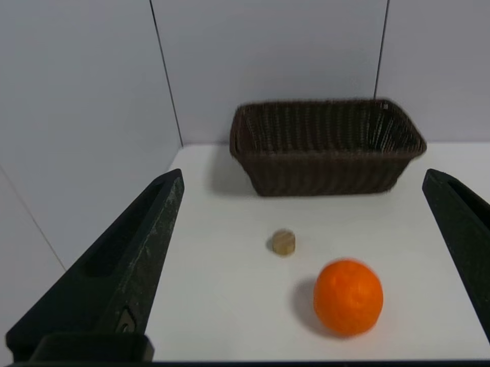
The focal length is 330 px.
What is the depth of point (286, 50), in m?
0.579
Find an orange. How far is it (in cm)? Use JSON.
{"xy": [347, 297], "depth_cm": 32.1}
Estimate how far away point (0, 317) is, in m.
0.298
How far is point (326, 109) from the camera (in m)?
0.622
